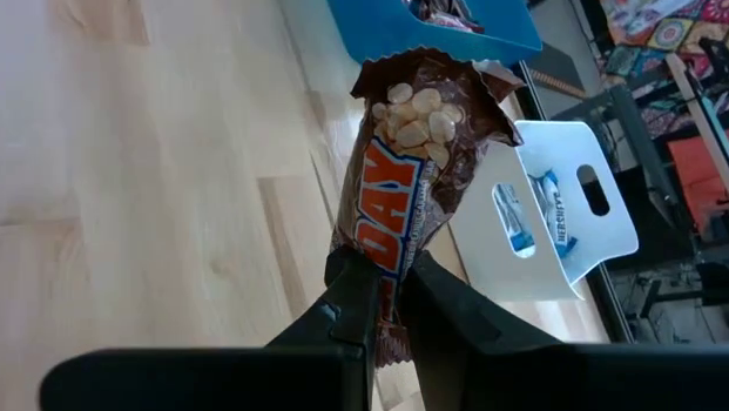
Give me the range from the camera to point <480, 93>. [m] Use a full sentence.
The range from the camera to point <480, 93> is 0.082 m.
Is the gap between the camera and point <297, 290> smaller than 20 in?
yes
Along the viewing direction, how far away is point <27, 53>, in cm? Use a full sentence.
Seen from the camera, point <27, 53> lies at a depth of 17.0 cm.
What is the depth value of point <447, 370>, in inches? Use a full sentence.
The camera is separated from point <447, 370> by 2.8 in.
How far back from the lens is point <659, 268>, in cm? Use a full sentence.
Measured from the camera, point <659, 268> is 229.0 cm away.
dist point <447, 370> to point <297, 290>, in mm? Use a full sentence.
Point <447, 370> and point <297, 290> sit about 158 mm from each other.
